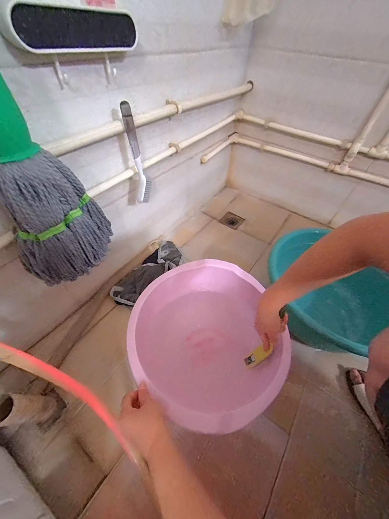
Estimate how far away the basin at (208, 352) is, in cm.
54.9
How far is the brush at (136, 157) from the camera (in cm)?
53.1
